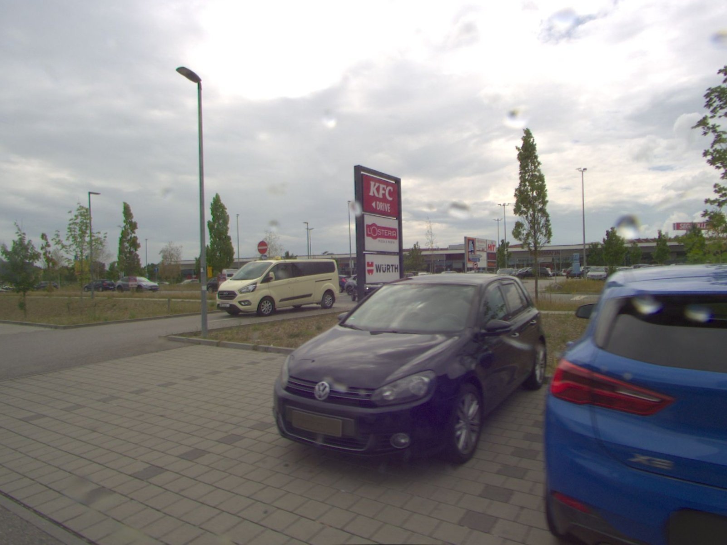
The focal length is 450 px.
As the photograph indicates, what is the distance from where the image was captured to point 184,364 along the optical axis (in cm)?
784

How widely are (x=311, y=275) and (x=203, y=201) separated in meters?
7.19

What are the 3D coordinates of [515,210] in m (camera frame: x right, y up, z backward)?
(6.29, 2.49, -18.20)

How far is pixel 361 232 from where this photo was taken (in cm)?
1324

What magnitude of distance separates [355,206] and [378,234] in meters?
1.24

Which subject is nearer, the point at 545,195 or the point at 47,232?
the point at 545,195

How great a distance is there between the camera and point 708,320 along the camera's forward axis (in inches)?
72.1

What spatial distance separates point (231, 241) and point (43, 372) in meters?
24.2

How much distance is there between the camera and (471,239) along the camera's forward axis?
4232cm

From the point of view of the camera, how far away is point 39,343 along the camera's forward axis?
1064cm

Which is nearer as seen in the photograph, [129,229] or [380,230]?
[380,230]

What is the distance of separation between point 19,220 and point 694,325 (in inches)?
1324

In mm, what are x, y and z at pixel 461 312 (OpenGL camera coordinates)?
(1386, -539, -6175)

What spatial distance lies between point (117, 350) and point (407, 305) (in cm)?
659

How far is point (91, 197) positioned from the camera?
3201 centimetres

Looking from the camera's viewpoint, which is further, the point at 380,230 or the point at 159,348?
the point at 380,230

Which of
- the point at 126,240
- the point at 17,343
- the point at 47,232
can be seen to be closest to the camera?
the point at 17,343

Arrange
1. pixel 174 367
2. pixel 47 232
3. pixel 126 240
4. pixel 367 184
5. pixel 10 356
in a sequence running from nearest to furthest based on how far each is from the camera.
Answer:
pixel 174 367, pixel 10 356, pixel 367 184, pixel 126 240, pixel 47 232

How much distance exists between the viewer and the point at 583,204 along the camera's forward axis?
41.4 m

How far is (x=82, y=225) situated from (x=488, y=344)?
25.2m

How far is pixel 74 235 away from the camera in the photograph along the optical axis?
2356 centimetres

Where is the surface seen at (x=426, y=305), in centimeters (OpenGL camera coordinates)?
(81, -40, -560)

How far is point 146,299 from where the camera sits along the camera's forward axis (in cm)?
2769
